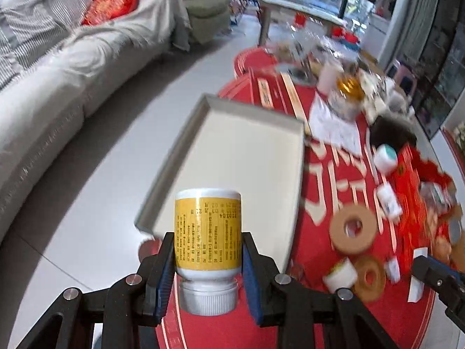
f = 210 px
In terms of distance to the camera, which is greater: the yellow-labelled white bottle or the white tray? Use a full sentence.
Comparing how far the yellow-labelled white bottle and the white tray are from the camera, the farther is the white tray.
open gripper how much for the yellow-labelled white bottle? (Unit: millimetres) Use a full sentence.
The breadth of the yellow-labelled white bottle is about 32 mm.
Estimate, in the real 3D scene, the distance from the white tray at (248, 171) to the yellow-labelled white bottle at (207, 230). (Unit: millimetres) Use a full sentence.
Measured in 3D, the distance from the white tray to the yellow-labelled white bottle is 275 mm.
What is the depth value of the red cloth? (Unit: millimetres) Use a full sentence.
From the look of it, the red cloth is 303 mm from the camera.
